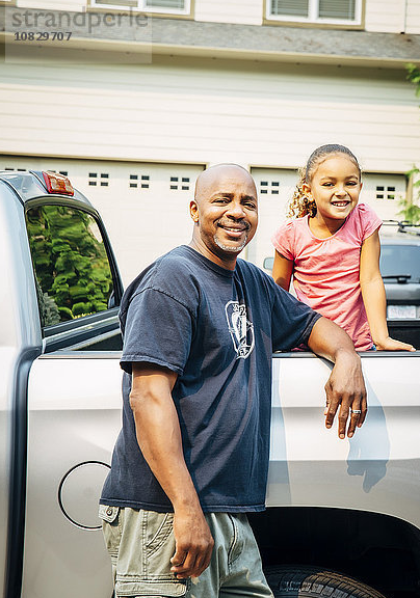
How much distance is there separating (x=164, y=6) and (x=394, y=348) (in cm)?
912

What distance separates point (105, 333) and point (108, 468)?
126 cm

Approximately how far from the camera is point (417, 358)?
2.13 metres

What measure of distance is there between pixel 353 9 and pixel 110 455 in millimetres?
10102

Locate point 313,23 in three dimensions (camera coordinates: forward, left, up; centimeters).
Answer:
(1043, -152, 405)

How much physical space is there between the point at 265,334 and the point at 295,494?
468mm

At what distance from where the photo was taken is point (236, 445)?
6.18 feet

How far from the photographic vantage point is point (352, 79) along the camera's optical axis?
10680 millimetres

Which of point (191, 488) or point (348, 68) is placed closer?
point (191, 488)

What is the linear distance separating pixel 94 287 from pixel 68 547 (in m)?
1.86

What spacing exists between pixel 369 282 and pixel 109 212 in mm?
8067

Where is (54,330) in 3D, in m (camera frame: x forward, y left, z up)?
(2.62, 0.57, -0.12)

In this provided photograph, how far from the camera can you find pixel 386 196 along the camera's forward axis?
35.5ft

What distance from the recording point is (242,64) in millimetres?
10446

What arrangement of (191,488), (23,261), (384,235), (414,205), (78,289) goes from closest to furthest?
(191,488) < (23,261) < (78,289) < (384,235) < (414,205)

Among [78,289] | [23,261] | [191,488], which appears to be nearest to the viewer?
[191,488]

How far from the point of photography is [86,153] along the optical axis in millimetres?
10287

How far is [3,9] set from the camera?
32.8 ft

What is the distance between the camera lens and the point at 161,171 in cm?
1048

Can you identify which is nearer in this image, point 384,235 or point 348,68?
point 384,235

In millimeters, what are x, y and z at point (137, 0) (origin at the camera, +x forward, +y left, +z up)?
(10304, 1047, 4331)

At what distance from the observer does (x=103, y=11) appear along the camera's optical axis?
10.1 meters

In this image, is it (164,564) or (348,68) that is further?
(348,68)
